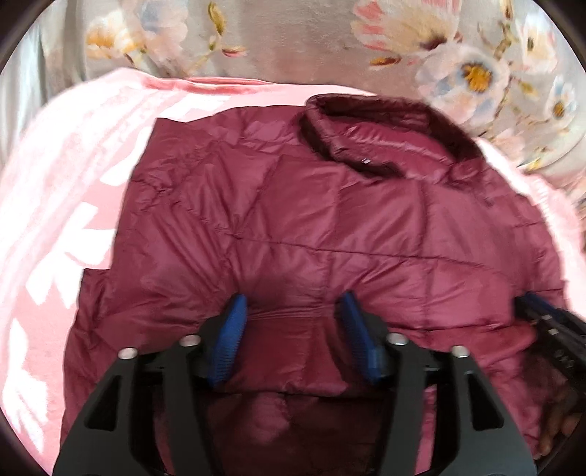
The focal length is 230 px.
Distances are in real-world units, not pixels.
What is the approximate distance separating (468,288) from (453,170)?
169mm

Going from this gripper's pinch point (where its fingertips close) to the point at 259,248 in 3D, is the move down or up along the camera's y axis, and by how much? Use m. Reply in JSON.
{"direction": "up", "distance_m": 0.028}

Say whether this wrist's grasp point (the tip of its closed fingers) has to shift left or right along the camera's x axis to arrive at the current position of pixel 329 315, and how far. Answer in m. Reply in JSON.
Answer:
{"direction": "right", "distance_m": 0.020}

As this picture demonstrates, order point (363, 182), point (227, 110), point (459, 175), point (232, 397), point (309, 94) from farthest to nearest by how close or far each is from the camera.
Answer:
point (309, 94) > point (227, 110) > point (459, 175) > point (363, 182) > point (232, 397)

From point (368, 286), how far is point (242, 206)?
96mm

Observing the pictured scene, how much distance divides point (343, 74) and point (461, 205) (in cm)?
31.6

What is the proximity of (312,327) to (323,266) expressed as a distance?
1.37 inches

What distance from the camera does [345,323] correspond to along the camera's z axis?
0.100m

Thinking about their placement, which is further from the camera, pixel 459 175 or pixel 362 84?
pixel 362 84

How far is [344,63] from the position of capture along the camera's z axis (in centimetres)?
28.9

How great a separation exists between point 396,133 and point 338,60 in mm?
179

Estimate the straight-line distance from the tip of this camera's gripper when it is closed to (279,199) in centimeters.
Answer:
6.5

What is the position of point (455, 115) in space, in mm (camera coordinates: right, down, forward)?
(340, -254, 327)

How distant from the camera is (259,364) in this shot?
0.296 feet

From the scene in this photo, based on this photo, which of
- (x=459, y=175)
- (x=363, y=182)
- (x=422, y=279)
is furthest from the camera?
(x=459, y=175)

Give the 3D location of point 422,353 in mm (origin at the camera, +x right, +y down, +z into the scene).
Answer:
(45, 40, 61)

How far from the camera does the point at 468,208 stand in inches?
5.46

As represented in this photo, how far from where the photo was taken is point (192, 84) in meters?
0.324

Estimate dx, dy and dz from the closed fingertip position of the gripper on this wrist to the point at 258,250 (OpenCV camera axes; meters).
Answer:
(-0.020, -0.027, 0.001)

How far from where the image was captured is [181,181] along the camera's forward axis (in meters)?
0.151

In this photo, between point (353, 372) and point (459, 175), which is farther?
point (459, 175)

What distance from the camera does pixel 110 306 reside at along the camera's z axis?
0.318ft

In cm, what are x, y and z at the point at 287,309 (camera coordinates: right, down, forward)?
(-0.3, 3.8, 11.5)

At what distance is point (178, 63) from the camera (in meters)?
0.294

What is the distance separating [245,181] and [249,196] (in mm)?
16

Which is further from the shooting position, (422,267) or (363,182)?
(363,182)

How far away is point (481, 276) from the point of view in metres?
0.113
